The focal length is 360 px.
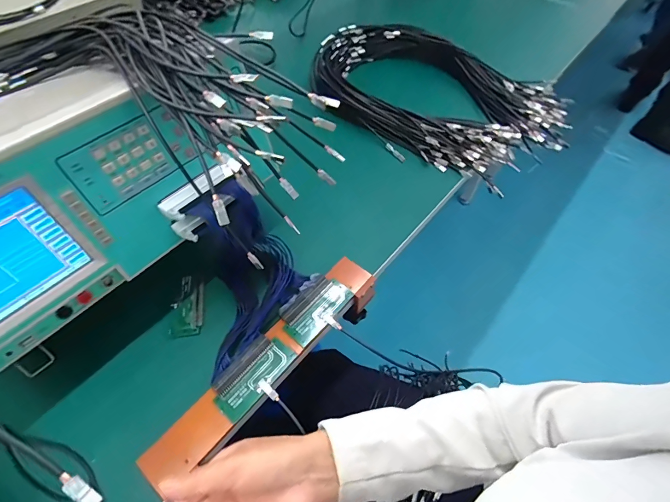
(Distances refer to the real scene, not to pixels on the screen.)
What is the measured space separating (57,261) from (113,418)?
18.7cm

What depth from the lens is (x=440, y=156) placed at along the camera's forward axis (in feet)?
2.108

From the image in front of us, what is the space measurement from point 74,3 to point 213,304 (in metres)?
0.583

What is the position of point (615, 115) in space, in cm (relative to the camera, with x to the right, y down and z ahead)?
(150.9, -73.0, 193.7)

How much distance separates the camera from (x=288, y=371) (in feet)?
1.419

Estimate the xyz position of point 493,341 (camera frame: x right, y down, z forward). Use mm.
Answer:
(662, 377, 1501)

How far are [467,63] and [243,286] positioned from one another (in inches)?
25.93

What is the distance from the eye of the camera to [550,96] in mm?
740

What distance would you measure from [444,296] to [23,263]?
1320 millimetres

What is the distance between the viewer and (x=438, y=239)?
4.281ft

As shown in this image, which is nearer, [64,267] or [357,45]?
[64,267]

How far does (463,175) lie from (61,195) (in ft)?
1.845

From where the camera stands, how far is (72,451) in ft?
1.256

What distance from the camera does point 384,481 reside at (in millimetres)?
300

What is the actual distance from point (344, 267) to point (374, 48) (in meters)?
0.645

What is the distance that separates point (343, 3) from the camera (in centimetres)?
102.2

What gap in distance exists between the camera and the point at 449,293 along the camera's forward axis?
1.418 m

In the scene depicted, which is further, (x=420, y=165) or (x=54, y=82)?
(x=420, y=165)

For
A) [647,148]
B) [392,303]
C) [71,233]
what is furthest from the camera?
[647,148]

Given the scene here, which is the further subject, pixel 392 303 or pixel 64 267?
pixel 392 303

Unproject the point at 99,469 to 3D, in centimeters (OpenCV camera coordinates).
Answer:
(-24.4, 22.7, 37.4)

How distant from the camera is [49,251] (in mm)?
343

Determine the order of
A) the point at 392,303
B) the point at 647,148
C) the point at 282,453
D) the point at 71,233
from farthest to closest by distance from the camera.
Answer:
the point at 647,148
the point at 392,303
the point at 71,233
the point at 282,453
